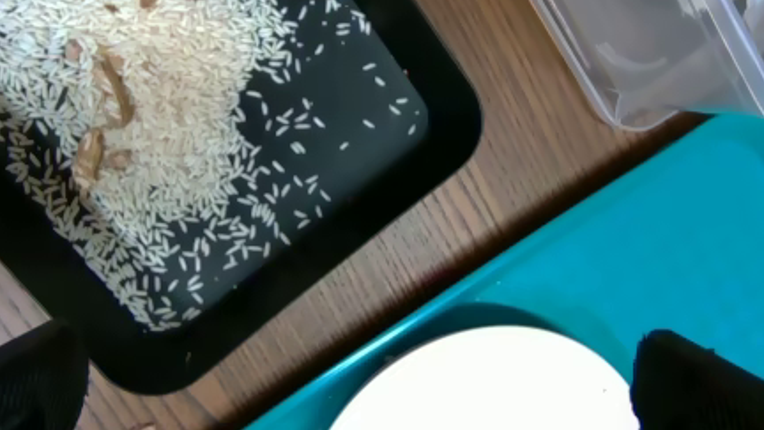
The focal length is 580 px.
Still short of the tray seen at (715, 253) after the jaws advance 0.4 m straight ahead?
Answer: No
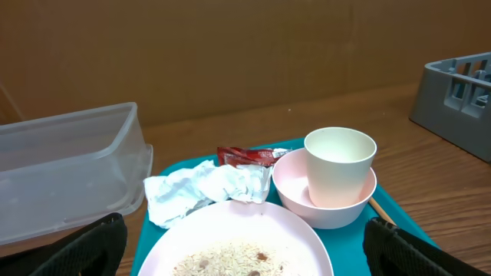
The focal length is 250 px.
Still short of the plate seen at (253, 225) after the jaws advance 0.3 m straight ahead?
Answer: No
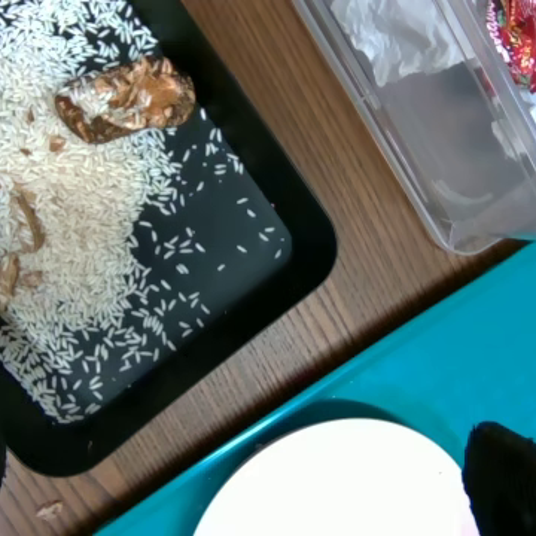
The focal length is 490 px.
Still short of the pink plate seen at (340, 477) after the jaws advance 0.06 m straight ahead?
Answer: Yes
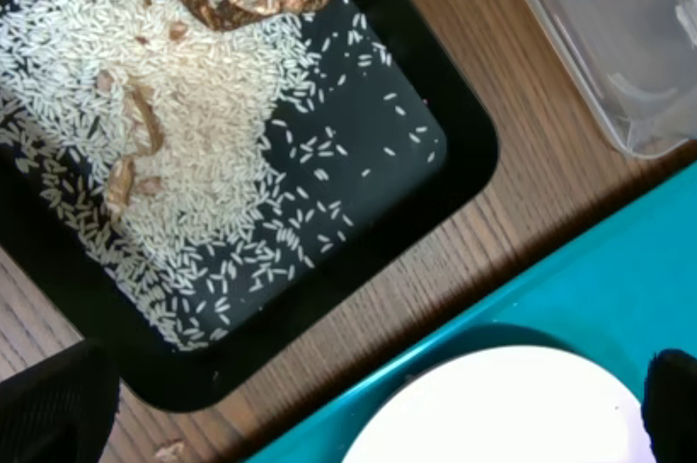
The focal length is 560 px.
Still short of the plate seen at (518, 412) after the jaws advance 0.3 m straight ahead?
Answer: No
